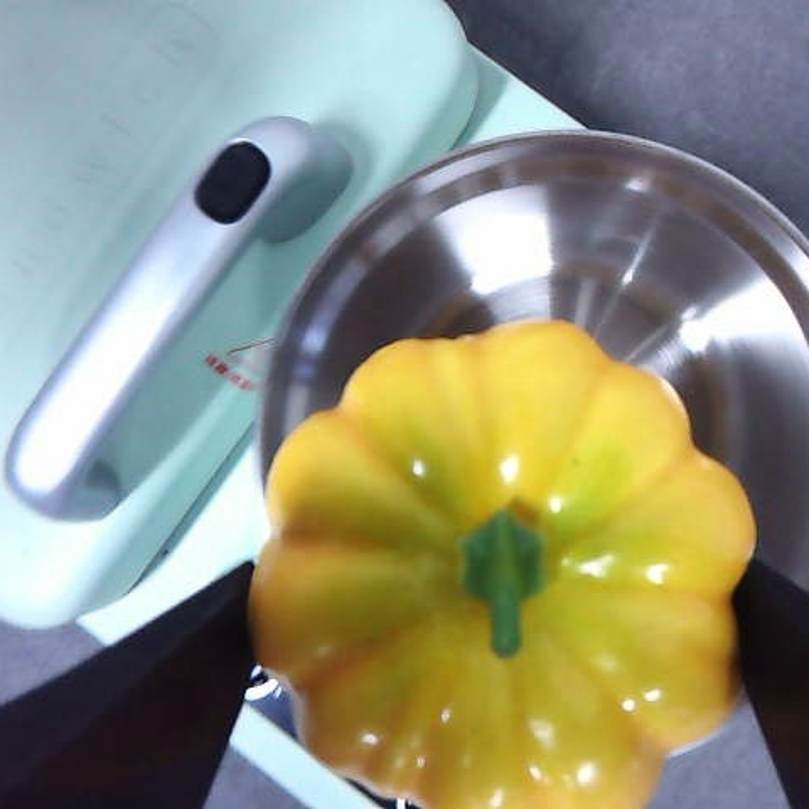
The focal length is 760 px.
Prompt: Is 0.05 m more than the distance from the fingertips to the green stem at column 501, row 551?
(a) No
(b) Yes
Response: b

